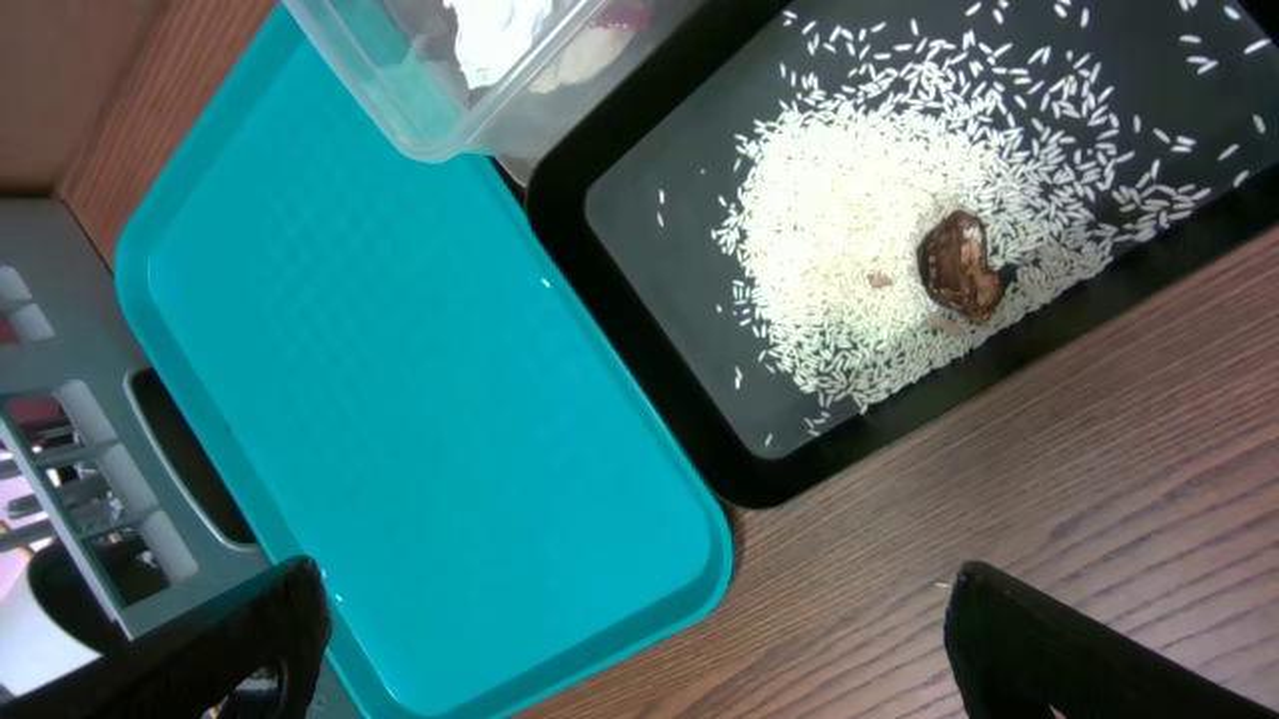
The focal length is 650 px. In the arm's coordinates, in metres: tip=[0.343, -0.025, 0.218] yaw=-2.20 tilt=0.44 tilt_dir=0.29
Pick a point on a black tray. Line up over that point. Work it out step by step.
Black tray: at (636, 278)
Where the gripper would land: (804, 358)
Offset right in the image ≈ -0.083 m
Offset up in the image ≈ 0.035 m
Image right, in the arm's axes = (cos(yaw), sin(yaw)) = (cos(-2.20), sin(-2.20)) = (-0.589, -0.808)
Image up, in the arm's axes = (-sin(yaw), cos(yaw)) = (0.808, -0.589)
Move = offset right × image right + offset up × image up = -0.083 × (-0.589, -0.808) + 0.035 × (0.808, -0.589) = (0.077, 0.046) m
New position = tip + move = (0.343, -0.025) + (0.077, 0.046) = (0.420, 0.021) m
Length of the move = √(0.077² + 0.046²) = 0.090 m
Lined up already (within 0.02 m)? 0.090 ≥ 0.02, so no
